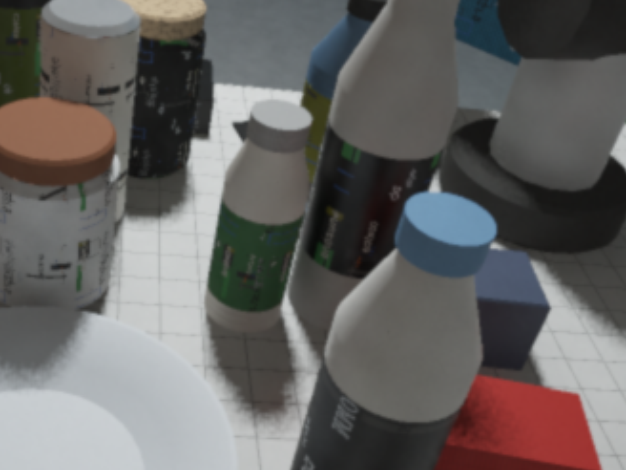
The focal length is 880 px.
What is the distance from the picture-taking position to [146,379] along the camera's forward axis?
0.42 m

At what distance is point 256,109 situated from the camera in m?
0.43

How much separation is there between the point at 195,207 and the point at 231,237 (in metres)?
0.13

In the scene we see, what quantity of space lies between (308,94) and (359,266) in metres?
0.13

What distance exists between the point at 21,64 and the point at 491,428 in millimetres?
342

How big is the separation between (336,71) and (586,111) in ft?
0.54

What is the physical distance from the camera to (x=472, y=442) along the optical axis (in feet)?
1.31

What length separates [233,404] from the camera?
1.434 ft

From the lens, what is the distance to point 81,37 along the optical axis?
445 millimetres

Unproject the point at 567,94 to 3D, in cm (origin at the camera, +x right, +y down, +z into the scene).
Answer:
(15.7, -8.7, 57.3)

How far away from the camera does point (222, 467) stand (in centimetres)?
37.7

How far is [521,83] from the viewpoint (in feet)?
1.96

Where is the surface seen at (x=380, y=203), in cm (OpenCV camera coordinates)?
(3.3, -1.6, 44.8)

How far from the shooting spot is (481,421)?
1.354 feet

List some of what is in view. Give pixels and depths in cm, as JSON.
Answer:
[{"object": "bottle", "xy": [260, 218], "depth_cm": 43.8}]
